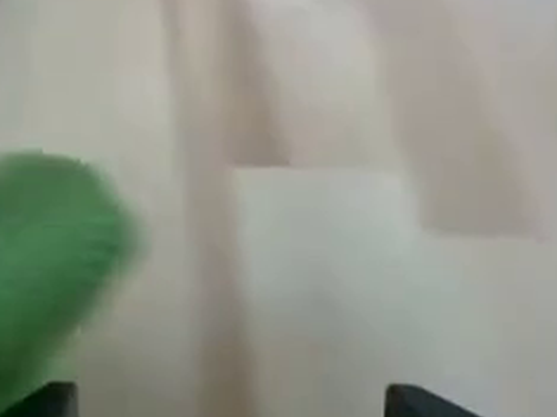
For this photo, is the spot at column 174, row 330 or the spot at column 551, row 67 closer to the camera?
The spot at column 174, row 330.
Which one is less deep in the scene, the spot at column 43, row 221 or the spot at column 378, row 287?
The spot at column 43, row 221.
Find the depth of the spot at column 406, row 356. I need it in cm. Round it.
16 centimeters.
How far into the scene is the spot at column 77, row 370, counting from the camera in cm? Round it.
15 centimeters.
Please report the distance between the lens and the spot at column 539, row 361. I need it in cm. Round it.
17 centimeters.
